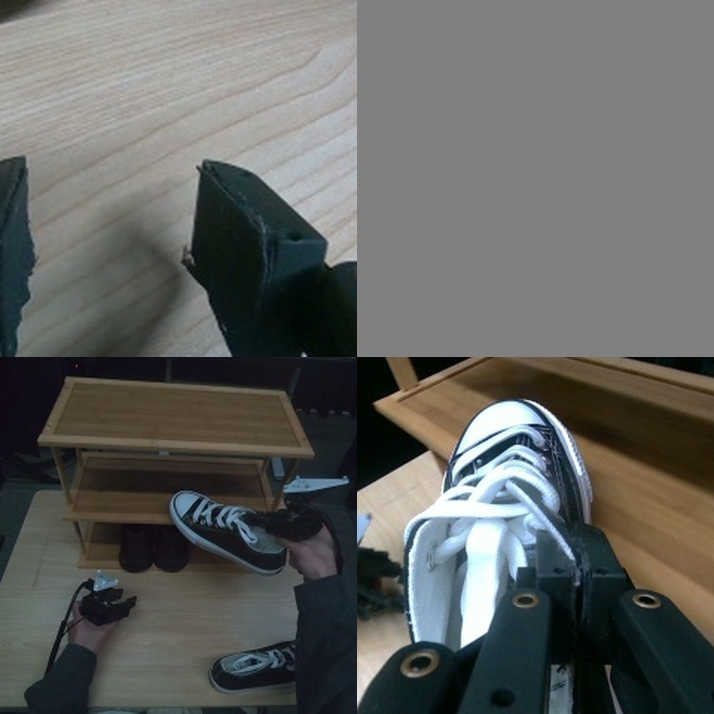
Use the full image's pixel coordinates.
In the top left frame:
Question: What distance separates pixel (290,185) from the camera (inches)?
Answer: 5.6in.

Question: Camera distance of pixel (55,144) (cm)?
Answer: 12.2cm.

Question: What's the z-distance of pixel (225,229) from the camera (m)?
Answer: 0.087m.

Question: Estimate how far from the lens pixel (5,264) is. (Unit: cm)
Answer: 6.9cm.

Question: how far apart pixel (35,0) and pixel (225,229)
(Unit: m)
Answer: 0.105m.

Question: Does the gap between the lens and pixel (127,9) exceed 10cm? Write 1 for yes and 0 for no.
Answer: 1

